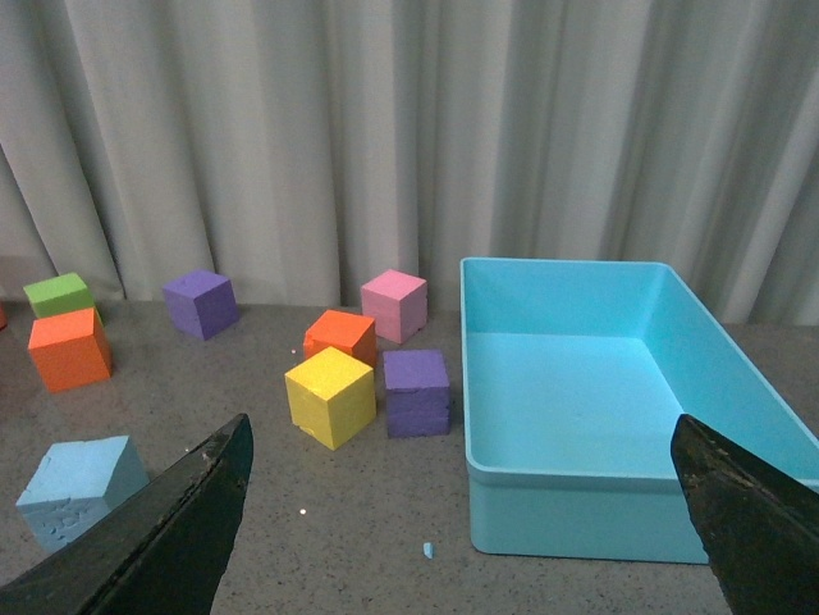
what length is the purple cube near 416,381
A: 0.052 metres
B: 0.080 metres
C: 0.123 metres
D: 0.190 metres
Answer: B
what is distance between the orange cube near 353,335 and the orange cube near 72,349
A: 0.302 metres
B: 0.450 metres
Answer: A
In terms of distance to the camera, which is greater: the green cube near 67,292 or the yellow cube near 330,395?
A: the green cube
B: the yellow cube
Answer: A
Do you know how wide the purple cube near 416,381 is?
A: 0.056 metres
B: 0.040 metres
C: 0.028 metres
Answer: A
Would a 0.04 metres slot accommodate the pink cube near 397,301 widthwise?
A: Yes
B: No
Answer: B
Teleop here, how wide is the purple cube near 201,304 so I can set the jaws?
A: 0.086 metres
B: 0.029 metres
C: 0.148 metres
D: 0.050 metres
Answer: A
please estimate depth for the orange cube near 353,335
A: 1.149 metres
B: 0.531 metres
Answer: B
